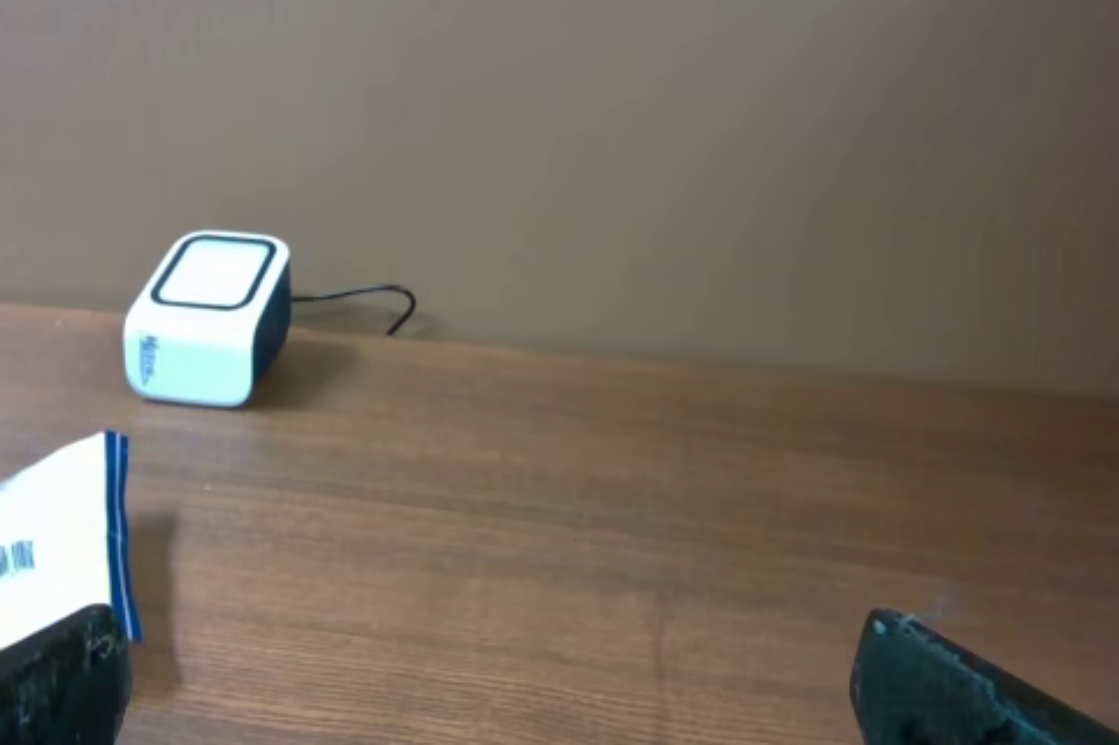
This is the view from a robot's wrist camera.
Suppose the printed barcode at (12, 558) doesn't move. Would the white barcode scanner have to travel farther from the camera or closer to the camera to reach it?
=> Closer.
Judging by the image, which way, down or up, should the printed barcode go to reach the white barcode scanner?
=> Up.
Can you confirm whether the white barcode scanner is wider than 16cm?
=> No.
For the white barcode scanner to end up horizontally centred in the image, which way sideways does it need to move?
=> Right.
